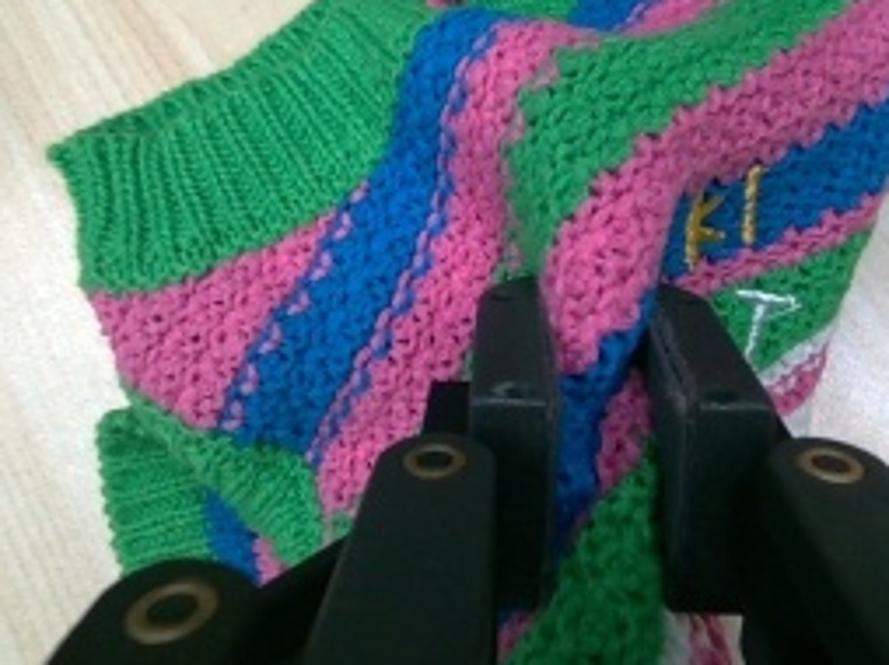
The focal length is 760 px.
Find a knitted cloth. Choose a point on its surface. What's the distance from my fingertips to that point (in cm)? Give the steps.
Where the fingertips would meet: at (570, 327), depth ≈ 11.2 cm
Knitted cloth: at (586, 92), depth ≈ 9.5 cm
Ahead = object depth − fingertip depth = 9.5 − 11.2 = -1.7 cm
Right of the fingertips ≈ 0.1 cm
Down from the fingertips ≈ -3.0 cm
Distance = √(ahead² + right² + down²) = √((-1.7)² + 0.1² + (-3.0)²) = 3.4 cm
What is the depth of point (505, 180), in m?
0.10
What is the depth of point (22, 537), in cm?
13.9
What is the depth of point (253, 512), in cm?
10.7
